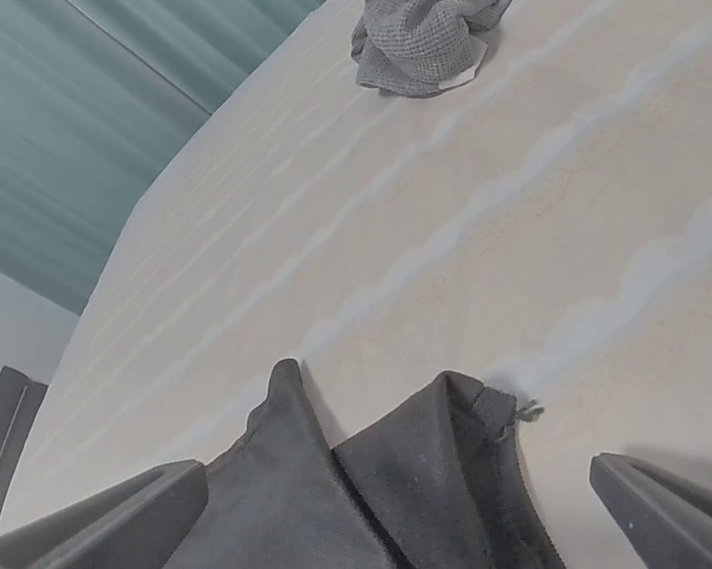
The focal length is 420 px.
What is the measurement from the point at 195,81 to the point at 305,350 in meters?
1.54

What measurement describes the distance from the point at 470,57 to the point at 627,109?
4.83 inches

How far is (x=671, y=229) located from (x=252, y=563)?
19.4 centimetres

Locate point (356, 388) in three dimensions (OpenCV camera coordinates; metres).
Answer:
(0.000, 0.044, 0.178)

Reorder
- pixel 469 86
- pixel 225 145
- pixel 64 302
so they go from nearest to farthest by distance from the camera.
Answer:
pixel 469 86
pixel 225 145
pixel 64 302

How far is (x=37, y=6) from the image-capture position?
1.14m

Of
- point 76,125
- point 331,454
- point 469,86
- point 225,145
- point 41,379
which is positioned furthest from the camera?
point 41,379

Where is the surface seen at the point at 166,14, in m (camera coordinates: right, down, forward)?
(-0.671, -0.917, 1.233)

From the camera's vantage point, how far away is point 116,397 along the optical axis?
0.42 metres

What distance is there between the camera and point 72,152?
160.3 centimetres

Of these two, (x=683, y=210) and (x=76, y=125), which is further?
(x=76, y=125)

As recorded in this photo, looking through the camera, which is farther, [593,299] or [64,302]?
[64,302]

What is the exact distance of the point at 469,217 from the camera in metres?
0.18

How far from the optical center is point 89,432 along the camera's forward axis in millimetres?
443

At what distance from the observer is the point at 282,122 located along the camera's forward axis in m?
0.50

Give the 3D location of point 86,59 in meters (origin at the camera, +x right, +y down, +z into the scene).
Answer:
(-1.031, -0.822, 1.320)

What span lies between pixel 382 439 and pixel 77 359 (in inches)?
31.45

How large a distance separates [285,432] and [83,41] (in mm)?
1747

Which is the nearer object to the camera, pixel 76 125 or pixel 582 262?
pixel 582 262

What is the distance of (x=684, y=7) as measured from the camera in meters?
0.14

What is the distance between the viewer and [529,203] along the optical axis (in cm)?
15.9

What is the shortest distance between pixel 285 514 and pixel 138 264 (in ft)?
2.22

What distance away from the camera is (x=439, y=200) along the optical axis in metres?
0.20
